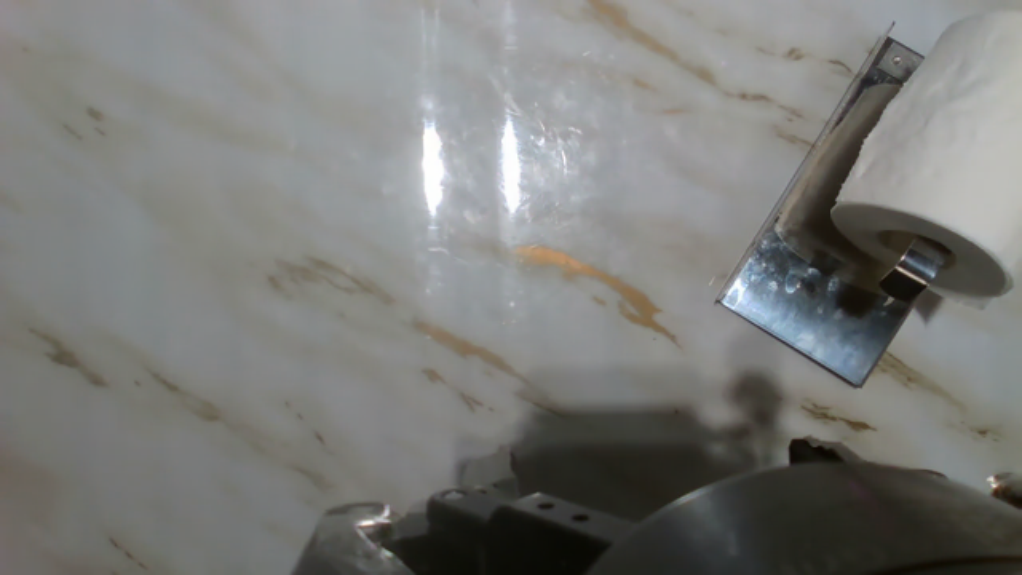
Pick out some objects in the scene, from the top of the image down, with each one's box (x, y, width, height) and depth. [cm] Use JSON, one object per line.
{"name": "white toilet paper roll", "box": [832, 11, 190, 286], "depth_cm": 32.1}
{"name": "metal toilet paper holder", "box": [717, 29, 227, 358], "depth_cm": 42.2}

